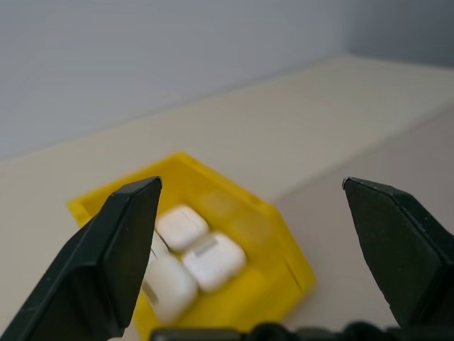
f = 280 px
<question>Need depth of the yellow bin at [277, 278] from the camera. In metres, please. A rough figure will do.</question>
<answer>about 0.21 m</answer>
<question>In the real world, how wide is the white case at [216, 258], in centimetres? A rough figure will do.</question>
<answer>about 5 cm</answer>
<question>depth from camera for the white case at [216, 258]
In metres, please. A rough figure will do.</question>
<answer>about 0.24 m</answer>
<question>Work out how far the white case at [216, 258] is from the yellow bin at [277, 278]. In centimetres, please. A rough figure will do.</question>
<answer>about 6 cm</answer>
